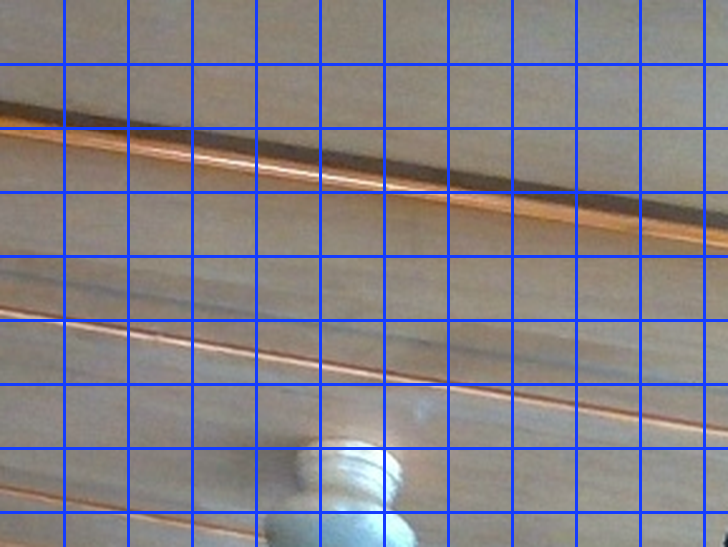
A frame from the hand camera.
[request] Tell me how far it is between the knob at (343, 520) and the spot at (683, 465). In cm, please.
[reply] 5.4
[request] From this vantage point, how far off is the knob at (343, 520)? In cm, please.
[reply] 16.0
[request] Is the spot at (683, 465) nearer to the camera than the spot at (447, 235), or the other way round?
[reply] spot at (447, 235)
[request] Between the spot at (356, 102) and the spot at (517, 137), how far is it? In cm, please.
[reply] 1.7
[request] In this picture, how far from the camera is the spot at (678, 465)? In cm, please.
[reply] 16.4
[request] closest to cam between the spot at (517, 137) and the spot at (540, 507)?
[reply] spot at (517, 137)
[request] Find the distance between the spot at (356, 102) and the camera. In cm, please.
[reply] 10.9
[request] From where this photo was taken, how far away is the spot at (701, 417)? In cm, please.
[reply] 15.3
